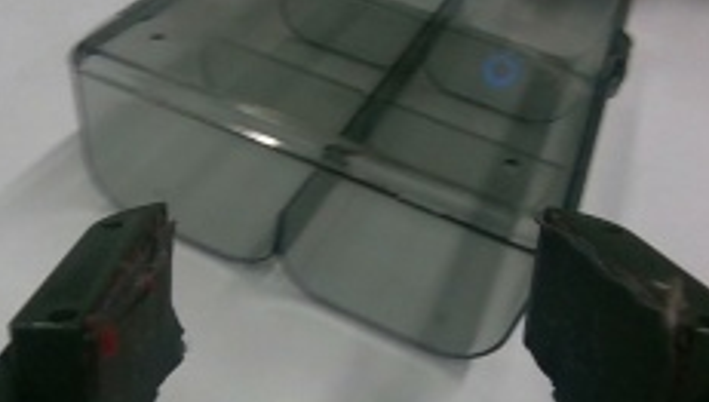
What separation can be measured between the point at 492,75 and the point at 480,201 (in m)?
0.14

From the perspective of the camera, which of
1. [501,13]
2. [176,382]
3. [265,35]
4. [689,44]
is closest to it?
[176,382]

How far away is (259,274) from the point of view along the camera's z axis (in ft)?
0.58

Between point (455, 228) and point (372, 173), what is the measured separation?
21 mm

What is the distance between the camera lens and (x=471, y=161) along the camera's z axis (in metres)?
0.23

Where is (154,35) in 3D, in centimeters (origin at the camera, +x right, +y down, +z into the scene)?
(-5.6, -4.6, 18.4)

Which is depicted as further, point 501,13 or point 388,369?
point 501,13

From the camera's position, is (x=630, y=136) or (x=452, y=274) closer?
(x=452, y=274)

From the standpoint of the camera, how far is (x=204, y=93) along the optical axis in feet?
0.50

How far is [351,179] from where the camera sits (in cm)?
14.5

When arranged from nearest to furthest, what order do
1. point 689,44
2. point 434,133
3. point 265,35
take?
1. point 434,133
2. point 265,35
3. point 689,44

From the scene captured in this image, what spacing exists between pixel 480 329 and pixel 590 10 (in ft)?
0.57

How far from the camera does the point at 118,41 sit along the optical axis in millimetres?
169

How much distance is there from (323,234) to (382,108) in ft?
0.25

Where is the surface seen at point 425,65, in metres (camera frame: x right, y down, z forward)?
(0.026, -0.052, 0.263)

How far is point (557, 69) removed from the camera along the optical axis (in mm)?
286

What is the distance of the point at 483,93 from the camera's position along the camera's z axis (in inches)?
10.30

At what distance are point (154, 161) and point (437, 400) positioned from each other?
0.09 m

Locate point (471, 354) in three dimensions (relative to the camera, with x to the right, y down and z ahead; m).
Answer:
(0.028, 0.038, 0.166)

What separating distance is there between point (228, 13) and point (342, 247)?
4.14 inches

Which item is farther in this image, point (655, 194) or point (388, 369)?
point (655, 194)

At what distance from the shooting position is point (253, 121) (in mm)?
150

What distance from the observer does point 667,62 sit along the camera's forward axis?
31.8 cm
